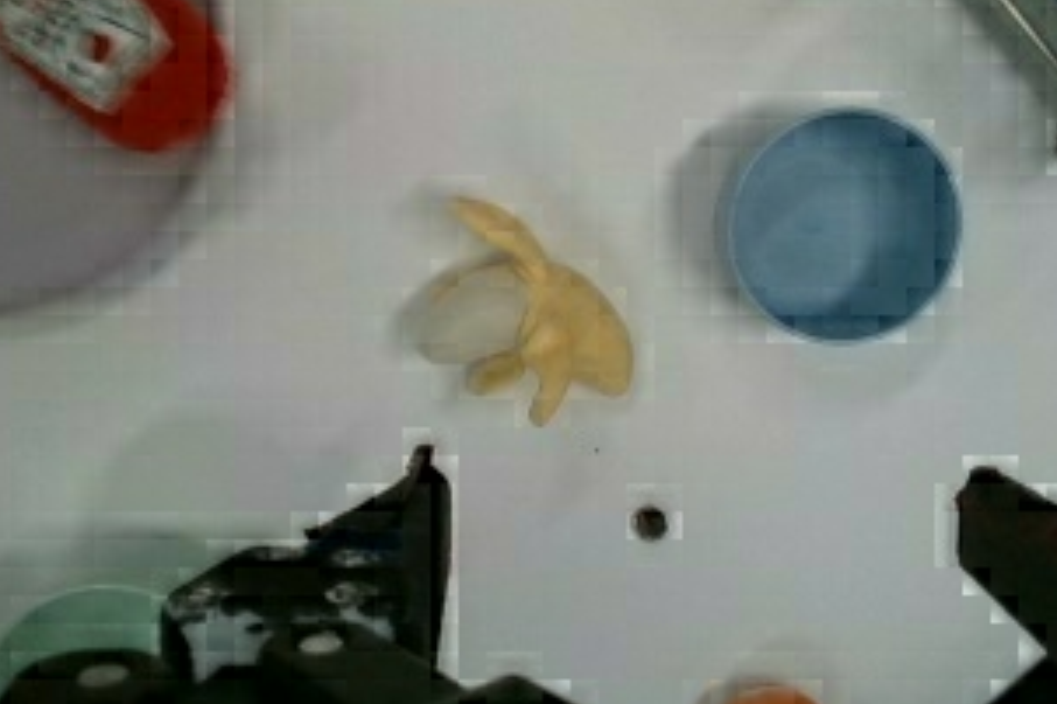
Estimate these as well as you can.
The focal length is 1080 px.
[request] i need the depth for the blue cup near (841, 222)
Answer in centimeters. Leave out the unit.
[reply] 52.5
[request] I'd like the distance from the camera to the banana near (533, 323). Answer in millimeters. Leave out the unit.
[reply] 524
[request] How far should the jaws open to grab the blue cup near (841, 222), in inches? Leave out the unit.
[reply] 4.3
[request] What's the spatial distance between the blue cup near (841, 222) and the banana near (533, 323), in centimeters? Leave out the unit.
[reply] 15.7
